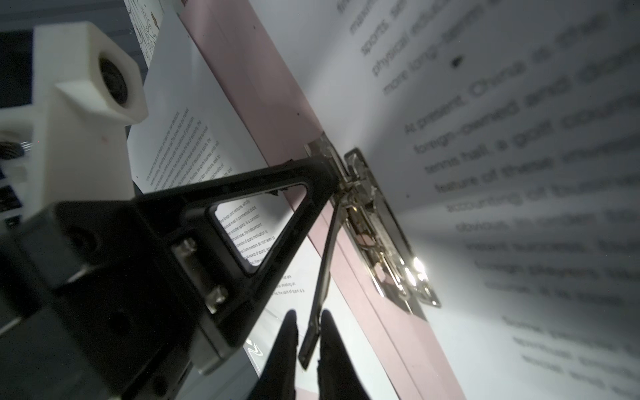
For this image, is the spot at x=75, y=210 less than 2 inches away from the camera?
Nope
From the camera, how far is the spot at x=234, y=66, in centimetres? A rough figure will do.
12 centimetres
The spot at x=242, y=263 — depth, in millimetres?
107 millimetres
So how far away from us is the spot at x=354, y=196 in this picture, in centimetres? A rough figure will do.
10 centimetres
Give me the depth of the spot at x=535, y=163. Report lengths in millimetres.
49 millimetres
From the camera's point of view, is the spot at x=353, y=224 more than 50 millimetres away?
Yep
